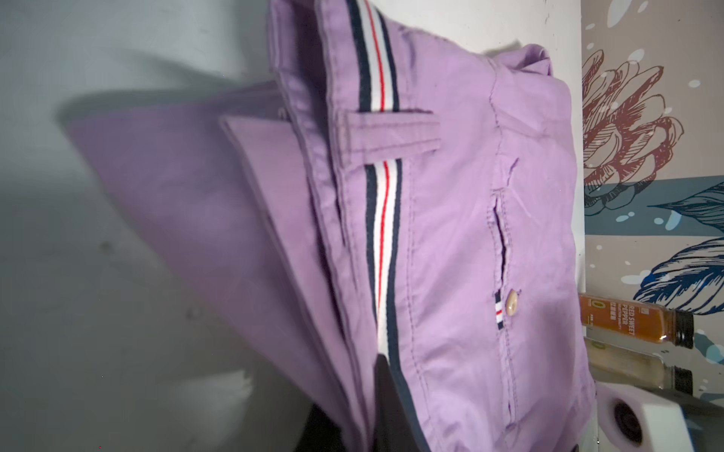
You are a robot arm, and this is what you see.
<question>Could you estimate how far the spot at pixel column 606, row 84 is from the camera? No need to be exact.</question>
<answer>Around 44 cm</answer>
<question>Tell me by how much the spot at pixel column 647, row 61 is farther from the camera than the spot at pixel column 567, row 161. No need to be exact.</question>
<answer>Around 13 cm</answer>
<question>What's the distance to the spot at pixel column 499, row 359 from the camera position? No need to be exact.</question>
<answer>Around 17 cm</answer>
